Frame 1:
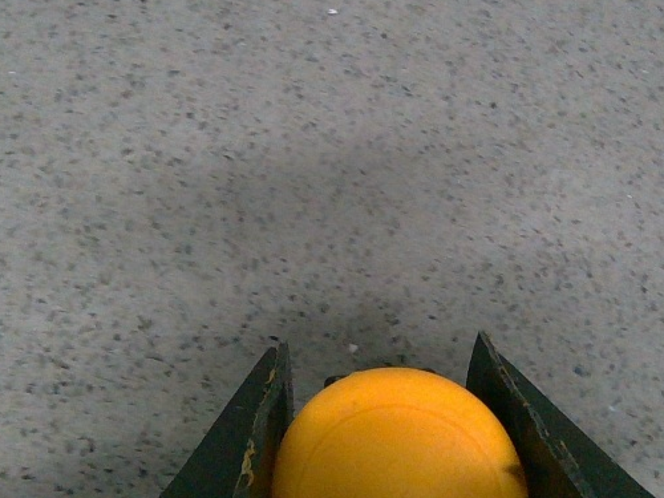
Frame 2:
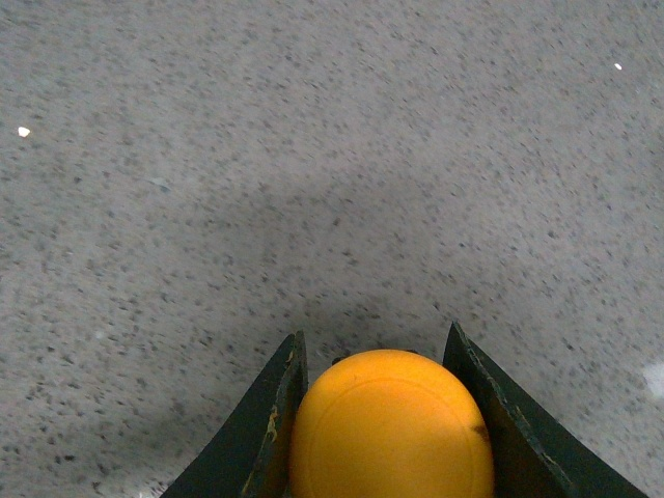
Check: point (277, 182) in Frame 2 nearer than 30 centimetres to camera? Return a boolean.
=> True
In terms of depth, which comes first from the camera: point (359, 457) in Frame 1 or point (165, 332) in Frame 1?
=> Going with point (359, 457) in Frame 1.
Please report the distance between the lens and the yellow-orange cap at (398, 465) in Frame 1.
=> Maybe 7 centimetres.
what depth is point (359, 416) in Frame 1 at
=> About 8 centimetres.
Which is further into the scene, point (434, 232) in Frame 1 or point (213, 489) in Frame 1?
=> It's point (434, 232) in Frame 1.
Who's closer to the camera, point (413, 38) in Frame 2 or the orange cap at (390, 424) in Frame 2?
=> The orange cap at (390, 424) in Frame 2, I think.
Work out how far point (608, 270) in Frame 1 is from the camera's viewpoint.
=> It's 18 centimetres away.
